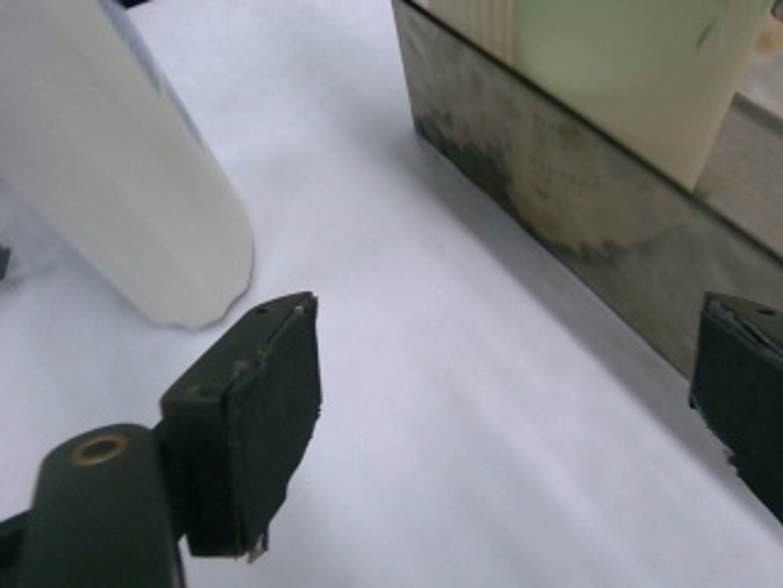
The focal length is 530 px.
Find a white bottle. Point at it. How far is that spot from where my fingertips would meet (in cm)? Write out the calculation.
Where the fingertips would meet: pixel (501, 324), depth: about 11.2 cm
White bottle: pixel (57, 99), depth: about 14.0 cm
Forward = object depth - fingertip depth = 14.0 - 11.2 = 2.8 cm
Right of the fingertips: about -11.6 cm
Down from the fingertips: about -5.8 cm
Total distance = sqrt(forward^2 + right^2 + down^2) = sqrt(2.8^2 + (-11.6)^2 + (-5.8)^2) = 13.3 cm
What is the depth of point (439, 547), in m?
0.170
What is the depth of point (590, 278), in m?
0.211
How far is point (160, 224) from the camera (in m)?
0.180
